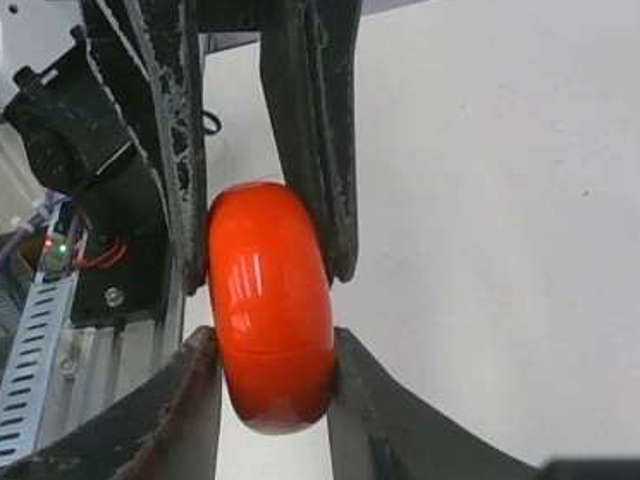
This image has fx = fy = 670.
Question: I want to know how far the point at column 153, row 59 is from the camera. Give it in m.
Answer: Roughly 0.114 m

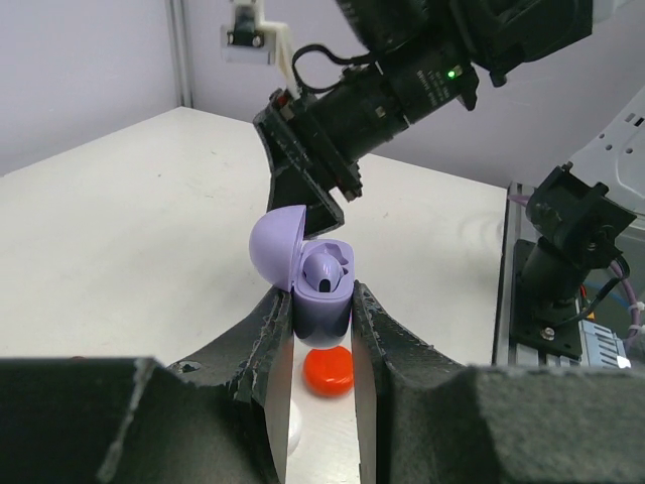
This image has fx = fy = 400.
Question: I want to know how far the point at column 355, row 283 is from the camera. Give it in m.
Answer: Roughly 0.141 m

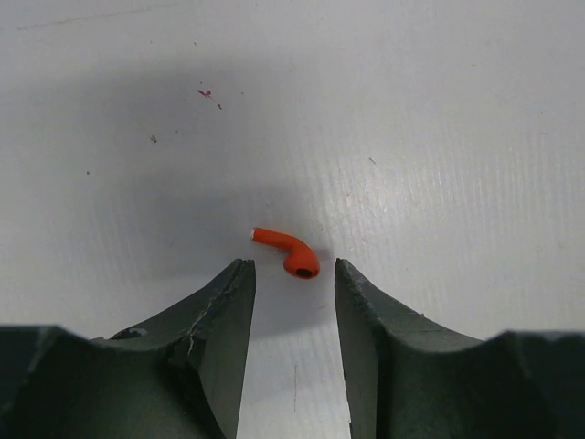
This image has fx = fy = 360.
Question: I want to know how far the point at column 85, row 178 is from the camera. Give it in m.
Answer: Roughly 0.143 m

